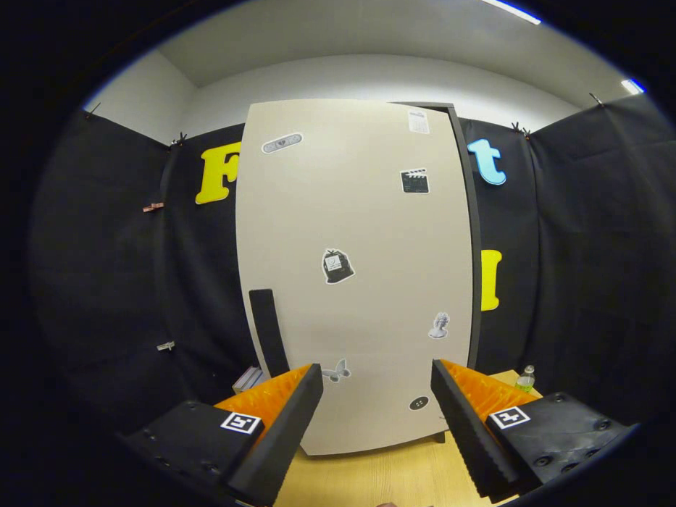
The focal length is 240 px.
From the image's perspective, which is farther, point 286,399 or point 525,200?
point 525,200

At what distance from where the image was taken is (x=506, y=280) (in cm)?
95.9

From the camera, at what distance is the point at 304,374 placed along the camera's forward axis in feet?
0.43

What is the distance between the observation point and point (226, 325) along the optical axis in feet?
2.72

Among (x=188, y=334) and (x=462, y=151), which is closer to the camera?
(x=462, y=151)

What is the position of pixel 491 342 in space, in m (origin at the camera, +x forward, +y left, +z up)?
(0.978, -0.795, -0.543)

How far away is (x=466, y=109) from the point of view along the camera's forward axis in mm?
976

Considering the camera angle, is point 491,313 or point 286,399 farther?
point 491,313

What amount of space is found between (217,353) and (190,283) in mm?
357

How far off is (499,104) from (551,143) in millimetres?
499

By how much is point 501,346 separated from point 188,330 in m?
1.55

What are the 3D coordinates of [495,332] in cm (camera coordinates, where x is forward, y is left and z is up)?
(97.4, -80.5, -46.9)

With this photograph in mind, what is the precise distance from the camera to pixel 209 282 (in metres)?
0.83

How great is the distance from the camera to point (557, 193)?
2.543 ft

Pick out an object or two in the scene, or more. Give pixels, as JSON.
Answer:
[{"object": "shoe cabinet door", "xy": [355, 284]}, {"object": "light wooden table", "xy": [369, 481]}, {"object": "small clear bottle", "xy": [526, 379]}, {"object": "dark vertical handle", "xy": [268, 331]}]

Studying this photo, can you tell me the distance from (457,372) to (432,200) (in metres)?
0.29

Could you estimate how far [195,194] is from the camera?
32.15 inches

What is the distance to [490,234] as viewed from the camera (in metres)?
0.96
